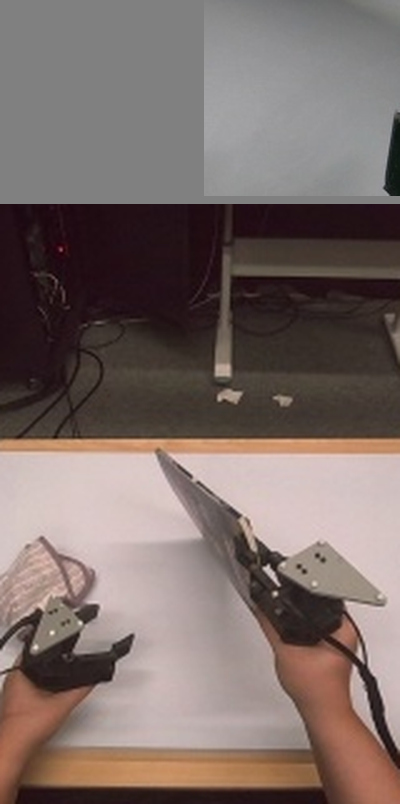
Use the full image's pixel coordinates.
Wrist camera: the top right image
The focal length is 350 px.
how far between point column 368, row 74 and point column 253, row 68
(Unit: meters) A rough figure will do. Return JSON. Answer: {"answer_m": 0.06}
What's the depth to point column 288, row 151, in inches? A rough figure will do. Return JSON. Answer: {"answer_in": 6}
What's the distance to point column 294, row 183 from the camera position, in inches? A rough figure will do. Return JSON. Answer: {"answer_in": 6}
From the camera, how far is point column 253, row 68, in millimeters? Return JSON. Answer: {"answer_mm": 196}
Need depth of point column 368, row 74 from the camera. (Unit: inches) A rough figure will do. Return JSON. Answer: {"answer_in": 8}
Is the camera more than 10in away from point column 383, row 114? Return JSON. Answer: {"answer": false}
